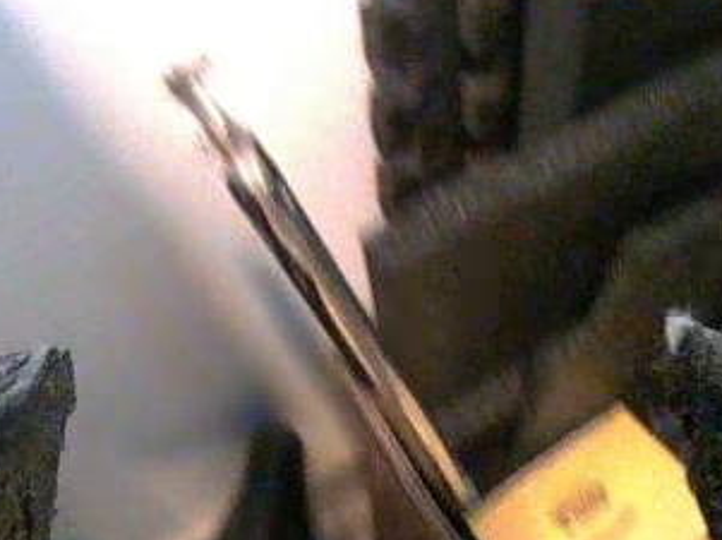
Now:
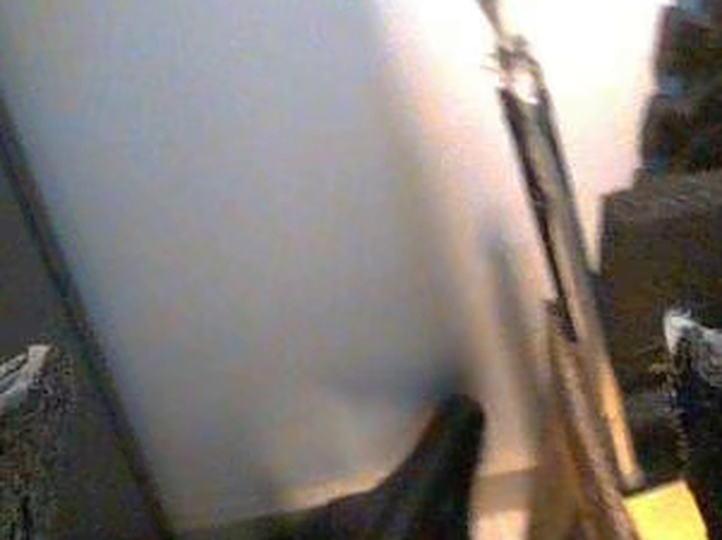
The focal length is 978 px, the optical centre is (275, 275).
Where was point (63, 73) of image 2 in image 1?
out of view
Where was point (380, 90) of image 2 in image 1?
[91, 162]
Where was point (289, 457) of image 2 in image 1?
[120, 534]
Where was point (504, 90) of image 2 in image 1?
[231, 179]
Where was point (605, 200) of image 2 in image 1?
[363, 245]
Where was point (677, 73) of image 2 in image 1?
[390, 60]
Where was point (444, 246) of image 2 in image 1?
[210, 288]
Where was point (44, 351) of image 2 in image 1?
on the gripper
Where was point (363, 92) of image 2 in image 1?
[74, 170]
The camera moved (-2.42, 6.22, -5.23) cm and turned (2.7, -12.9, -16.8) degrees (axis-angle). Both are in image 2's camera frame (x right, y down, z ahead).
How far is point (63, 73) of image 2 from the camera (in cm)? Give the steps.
In image 1: out of view, so can't triangulate
Depth by eye ≈ 51.4 cm
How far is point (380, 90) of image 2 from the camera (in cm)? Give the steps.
In image 1: (91, 162)
Lens distortion: small
With the camera's turn undone = (91, 162) rotated by (-2.7, 12.9, 16.8) degrees = (344, 194)
Parallax in y = 194 − 90 = 104 px
Pixels from centre = 194 − 275 = -81 px
Depth = (focal length × move down − pixels from centre × move ahead) / parallax = (978 × 6.22 − (-81) × (-5.23)) / 104 = (6083.16 − 423.63) / 104 = 5659.53 / 104 = 54.4 cm
